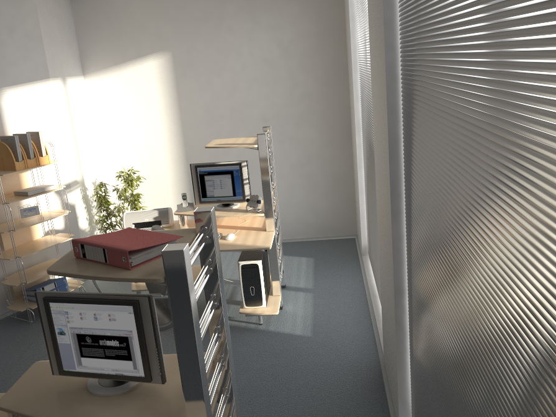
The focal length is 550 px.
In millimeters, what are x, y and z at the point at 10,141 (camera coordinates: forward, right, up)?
(4928, -2359, 595)

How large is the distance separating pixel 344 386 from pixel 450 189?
91.5 inches

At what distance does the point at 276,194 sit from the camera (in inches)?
200

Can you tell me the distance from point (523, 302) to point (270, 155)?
398 cm

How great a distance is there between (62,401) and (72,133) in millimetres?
4273

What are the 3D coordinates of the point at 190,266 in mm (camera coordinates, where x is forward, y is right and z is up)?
(1844, -292, -193)

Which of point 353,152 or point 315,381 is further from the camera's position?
point 353,152

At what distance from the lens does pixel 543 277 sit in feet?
3.22

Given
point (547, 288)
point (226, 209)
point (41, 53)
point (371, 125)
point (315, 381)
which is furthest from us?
point (41, 53)

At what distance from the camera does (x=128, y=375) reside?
86.9 inches

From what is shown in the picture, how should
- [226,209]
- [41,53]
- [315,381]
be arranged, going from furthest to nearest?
[41,53], [226,209], [315,381]

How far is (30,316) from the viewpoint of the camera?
5.23 metres

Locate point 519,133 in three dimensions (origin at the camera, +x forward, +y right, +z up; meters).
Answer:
(1.06, 0.47, 0.15)

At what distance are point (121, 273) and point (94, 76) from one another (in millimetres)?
5010

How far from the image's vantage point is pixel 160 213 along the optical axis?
5.07 metres

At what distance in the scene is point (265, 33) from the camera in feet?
19.8

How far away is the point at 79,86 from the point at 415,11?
4976 millimetres

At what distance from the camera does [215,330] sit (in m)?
2.33

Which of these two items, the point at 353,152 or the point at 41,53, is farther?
the point at 353,152

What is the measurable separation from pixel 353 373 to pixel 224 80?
3.72 metres

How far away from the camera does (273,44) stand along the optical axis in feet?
19.9

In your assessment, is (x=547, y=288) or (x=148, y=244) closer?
(x=547, y=288)

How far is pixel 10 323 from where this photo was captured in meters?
5.13
